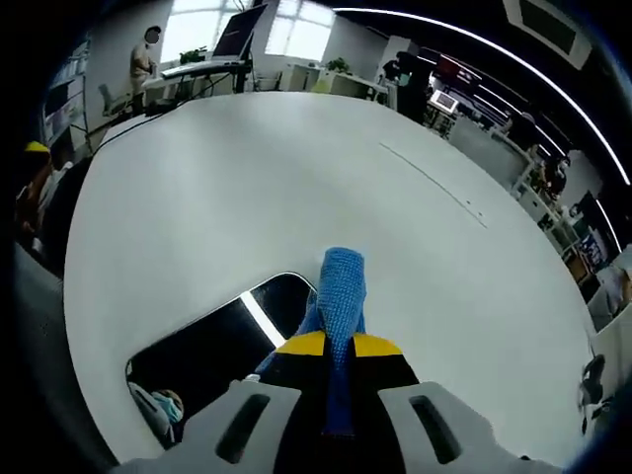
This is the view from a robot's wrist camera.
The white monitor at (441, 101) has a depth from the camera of 196 centimetres.
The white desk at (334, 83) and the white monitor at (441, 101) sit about 198 centimetres from each other.
